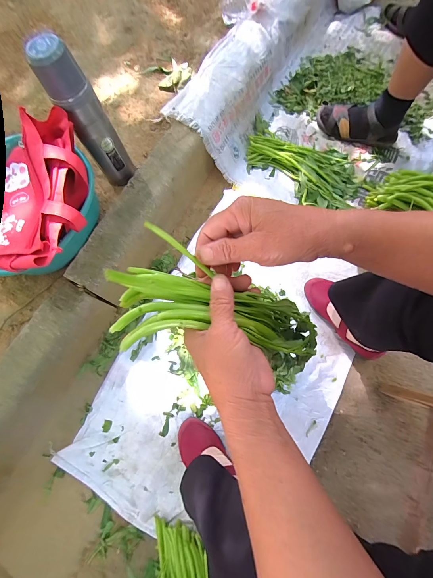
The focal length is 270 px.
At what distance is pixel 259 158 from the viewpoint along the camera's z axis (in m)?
0.805

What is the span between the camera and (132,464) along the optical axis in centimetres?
61.2

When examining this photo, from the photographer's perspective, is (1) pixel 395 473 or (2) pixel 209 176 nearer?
(1) pixel 395 473

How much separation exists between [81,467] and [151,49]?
3.683ft

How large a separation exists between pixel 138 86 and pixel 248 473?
0.927 metres

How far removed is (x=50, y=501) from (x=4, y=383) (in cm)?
29.5

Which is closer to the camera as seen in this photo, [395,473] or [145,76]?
[395,473]

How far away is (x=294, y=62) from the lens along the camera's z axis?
883 mm

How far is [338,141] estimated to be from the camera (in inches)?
32.30

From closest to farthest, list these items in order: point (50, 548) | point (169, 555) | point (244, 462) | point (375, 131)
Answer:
1. point (244, 462)
2. point (169, 555)
3. point (50, 548)
4. point (375, 131)

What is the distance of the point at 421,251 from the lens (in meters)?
0.215

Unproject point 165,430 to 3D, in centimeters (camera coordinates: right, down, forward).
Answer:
(-11.7, 32.9, 63.3)

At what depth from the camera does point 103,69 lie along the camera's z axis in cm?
77.1

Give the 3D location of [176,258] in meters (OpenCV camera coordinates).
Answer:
(-0.110, -0.084, 0.746)

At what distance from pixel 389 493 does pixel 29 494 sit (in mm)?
783

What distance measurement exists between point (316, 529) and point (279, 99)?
103.5 centimetres

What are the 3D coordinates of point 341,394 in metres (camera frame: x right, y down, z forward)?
(0.298, 0.251, 0.650)

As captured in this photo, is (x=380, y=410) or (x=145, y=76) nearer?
(x=380, y=410)

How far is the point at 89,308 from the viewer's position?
1.871 feet

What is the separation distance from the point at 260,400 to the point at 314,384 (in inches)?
19.20

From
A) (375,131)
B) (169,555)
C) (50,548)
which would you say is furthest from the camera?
(375,131)

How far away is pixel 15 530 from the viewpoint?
1.910 ft

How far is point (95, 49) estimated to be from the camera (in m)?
0.788
